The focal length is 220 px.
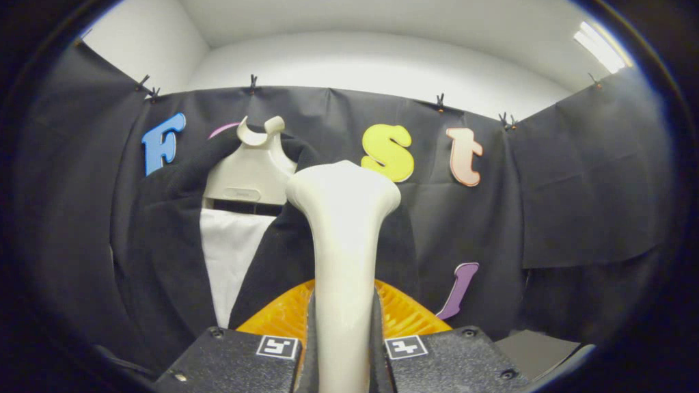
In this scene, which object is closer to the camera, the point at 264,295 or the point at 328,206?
the point at 328,206

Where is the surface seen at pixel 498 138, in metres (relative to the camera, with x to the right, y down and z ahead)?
(0.633, -0.283, 0.769)

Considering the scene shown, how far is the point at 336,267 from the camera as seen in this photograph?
10.8cm

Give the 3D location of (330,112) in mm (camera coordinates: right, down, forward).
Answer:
(-63, -323, 699)

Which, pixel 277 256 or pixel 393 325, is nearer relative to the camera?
pixel 393 325

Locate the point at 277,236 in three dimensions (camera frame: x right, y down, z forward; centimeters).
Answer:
(-6.1, 3.8, 17.9)

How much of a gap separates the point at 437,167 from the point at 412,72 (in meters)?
0.588

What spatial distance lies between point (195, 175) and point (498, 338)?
3.794ft

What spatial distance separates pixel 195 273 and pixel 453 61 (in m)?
1.337

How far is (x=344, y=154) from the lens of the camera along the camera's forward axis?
26.37 inches

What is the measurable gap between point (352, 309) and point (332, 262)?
0.097 feet

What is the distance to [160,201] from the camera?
0.167 m

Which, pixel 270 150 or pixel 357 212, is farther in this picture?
pixel 270 150

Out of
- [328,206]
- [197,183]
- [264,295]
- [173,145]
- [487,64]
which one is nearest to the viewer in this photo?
[328,206]

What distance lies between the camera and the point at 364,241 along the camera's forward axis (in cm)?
11.9

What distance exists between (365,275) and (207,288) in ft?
0.512

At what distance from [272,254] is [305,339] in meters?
0.112

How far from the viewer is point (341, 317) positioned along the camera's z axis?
0.091 metres

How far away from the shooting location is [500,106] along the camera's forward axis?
0.806 meters

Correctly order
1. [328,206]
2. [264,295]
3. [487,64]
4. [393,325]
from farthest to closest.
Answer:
[487,64], [264,295], [328,206], [393,325]

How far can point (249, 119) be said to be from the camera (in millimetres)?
677

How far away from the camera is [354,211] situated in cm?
12.9

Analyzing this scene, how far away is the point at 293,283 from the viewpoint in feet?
0.549
